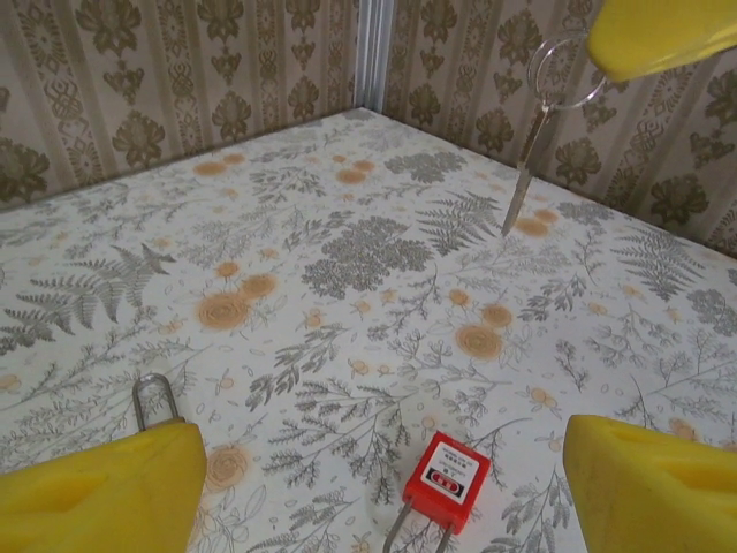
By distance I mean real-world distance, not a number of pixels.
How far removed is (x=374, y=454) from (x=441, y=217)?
0.318 metres

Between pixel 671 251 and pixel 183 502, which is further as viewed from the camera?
pixel 671 251

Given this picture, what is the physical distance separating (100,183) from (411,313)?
434mm

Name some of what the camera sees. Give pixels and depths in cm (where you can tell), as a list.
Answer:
- silver metal key (525, 173)
- small red square plastic padlock (447, 478): 26.7 cm
- flowered table (346, 288): 42.1 cm

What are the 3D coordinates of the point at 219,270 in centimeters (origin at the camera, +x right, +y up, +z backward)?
(-14.5, 0.7, -42.5)

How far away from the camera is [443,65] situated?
73.1 cm

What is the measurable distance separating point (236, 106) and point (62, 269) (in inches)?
14.30

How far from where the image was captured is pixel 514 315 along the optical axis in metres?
0.415

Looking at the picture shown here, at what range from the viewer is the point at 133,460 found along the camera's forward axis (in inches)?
2.95

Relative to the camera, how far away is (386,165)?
2.082 ft

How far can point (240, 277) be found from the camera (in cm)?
42.0

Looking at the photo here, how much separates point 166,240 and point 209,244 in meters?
0.043

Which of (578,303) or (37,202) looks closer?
(578,303)

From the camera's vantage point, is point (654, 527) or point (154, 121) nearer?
point (654, 527)

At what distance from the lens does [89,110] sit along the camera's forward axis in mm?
514

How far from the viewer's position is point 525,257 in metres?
0.490

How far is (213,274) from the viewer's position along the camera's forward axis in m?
0.418

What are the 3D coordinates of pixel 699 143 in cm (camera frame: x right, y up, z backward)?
(40.4, 16.5, -54.8)
